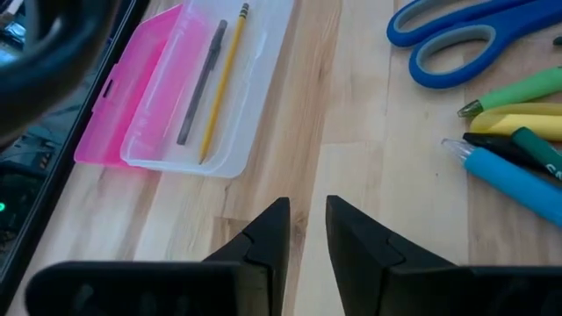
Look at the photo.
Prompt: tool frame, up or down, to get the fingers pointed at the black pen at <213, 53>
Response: up

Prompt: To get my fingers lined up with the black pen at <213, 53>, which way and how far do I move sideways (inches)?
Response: 3.4 inches left

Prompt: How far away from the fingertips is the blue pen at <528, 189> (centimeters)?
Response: approx. 9.7 centimeters

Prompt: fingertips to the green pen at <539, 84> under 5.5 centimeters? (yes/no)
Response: no

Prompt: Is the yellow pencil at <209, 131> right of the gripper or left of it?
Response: left

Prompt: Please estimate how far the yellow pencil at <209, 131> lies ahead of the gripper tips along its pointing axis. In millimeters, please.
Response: approx. 159 millimeters

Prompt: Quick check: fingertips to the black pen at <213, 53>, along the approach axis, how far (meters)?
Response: approx. 0.235 meters

